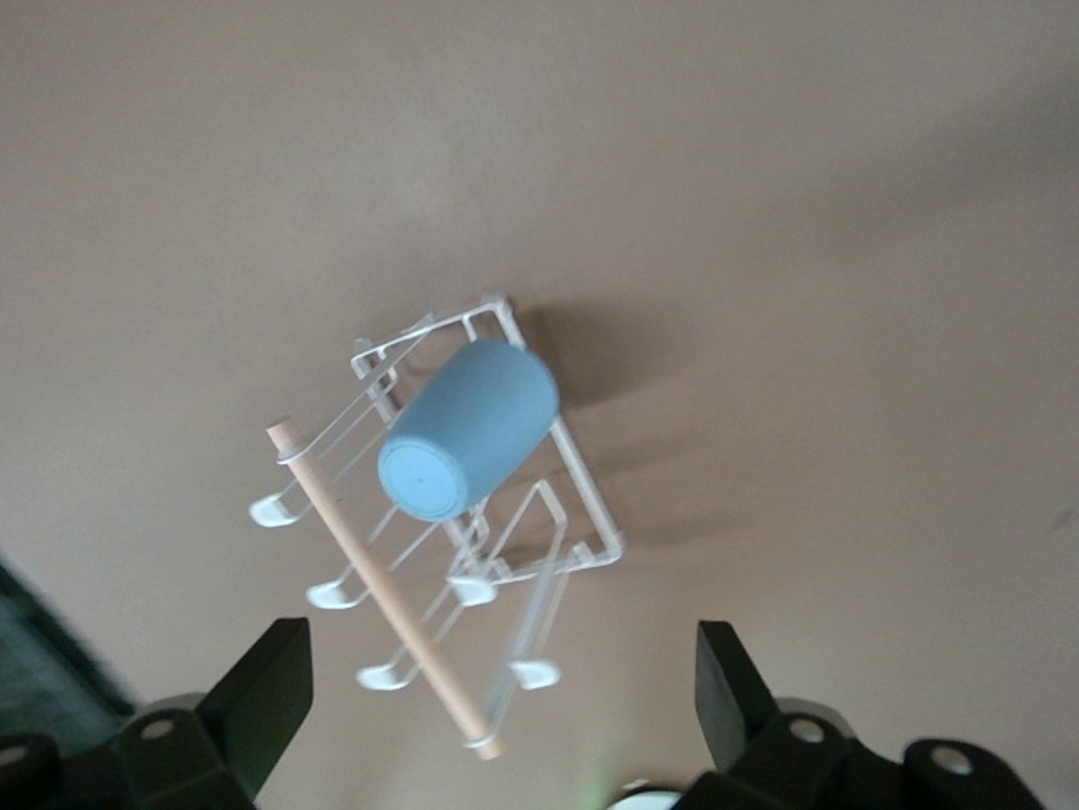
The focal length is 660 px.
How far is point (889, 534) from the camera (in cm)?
46.1
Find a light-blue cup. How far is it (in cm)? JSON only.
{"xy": [469, 426], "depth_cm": 33.5}
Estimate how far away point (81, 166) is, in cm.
49.1
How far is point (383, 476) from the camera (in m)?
0.343
